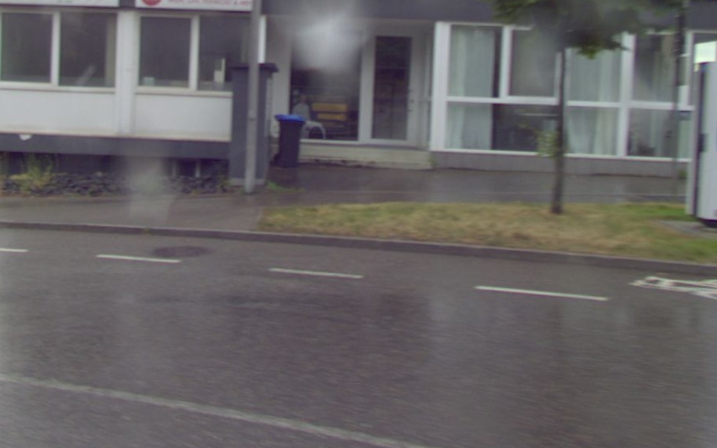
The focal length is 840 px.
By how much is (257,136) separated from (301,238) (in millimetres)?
3995

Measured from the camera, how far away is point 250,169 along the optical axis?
43.1 feet

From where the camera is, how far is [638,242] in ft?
29.4

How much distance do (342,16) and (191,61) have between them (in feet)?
9.87

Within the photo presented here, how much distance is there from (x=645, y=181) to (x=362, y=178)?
5524 mm

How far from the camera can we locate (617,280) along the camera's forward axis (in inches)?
317

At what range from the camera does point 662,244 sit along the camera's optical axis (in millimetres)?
8780

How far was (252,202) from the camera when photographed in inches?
474

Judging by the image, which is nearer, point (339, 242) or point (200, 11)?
point (339, 242)

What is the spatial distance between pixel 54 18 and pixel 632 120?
11158 millimetres

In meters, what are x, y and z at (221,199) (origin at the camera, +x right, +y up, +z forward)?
(-2.18, 0.37, 13.20)

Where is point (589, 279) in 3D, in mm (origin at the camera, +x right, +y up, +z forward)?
(2086, -470, 8294)

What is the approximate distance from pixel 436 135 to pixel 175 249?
951cm

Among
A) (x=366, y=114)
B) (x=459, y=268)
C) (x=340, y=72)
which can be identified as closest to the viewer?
(x=459, y=268)

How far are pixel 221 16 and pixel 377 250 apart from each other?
7.98 meters

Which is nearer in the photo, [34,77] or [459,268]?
[459,268]

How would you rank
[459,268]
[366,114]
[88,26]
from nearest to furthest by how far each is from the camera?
[459,268]
[88,26]
[366,114]

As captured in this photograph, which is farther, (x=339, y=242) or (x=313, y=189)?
(x=313, y=189)

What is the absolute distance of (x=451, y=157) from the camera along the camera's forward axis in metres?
16.3

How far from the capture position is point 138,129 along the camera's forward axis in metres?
15.8

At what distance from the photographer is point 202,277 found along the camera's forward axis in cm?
1596

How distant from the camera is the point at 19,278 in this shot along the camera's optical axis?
15.8 m

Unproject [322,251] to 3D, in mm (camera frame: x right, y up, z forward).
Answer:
(-425, -290, 9467)
